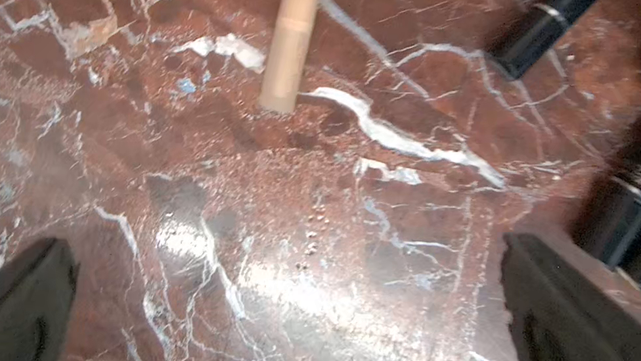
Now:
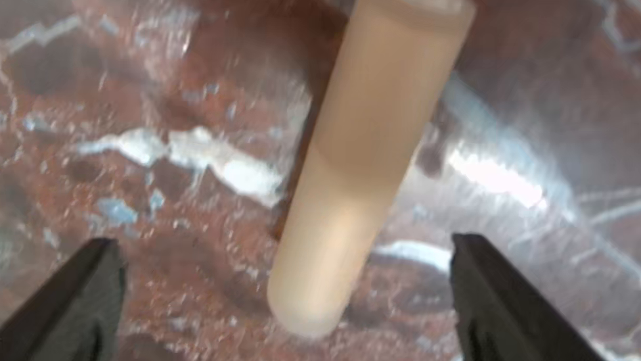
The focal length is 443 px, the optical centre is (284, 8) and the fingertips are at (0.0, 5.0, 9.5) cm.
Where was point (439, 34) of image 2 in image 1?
out of view
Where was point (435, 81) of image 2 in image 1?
out of view
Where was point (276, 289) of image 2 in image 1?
[263, 92]
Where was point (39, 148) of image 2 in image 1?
[154, 52]
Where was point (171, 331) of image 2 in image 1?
[203, 171]
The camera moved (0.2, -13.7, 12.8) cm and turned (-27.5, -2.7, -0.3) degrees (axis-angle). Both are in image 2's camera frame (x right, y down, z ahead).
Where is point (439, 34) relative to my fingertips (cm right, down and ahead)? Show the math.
Match in image 1: out of view, so can't triangulate
Depth ≈ 7.5 cm
Right of the camera = (x − centre x) × depth / focal length = (439 − 284) × 7.5 / 443 = 2.6 cm
Down from the camera = (y − centre y) × depth / focal length = (34 − 8) × 7.5 / 443 = 0.4 cm
Offset = (right, down, depth) − fingertips = (2.6, 0.4, 7.5) − (0.0, 5.0, 9.5) = (2.6, -4.6, -2.0) cm
Would the fingertips close on that exact spot? no
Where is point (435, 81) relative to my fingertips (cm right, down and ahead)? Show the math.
Match in image 1: out of view, so can't triangulate
Depth ≈ 8.0 cm
Right of the camera = (x − centre x) × depth / focal length = (435 − 284) × 8.0 / 443 = 2.7 cm
Down from the camera = (y − centre y) × depth / focal length = (81 − 8) × 8.0 / 443 = 1.3 cm
Offset = (right, down, depth) − fingertips = (2.7, 1.3, 8.0) − (0.0, 5.0, 9.5) = (2.7, -3.7, -1.5) cm
Would the fingertips close on that exact spot? no
